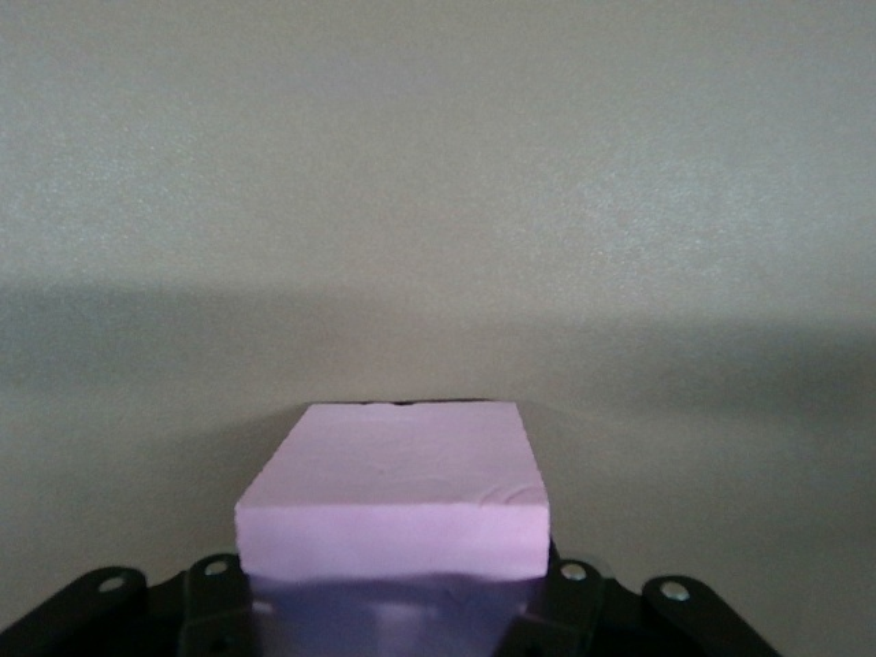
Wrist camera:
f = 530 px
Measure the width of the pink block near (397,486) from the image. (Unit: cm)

6.4 centimeters

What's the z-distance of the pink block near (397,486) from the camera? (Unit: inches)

The camera is 4.5 inches from the pink block near (397,486).

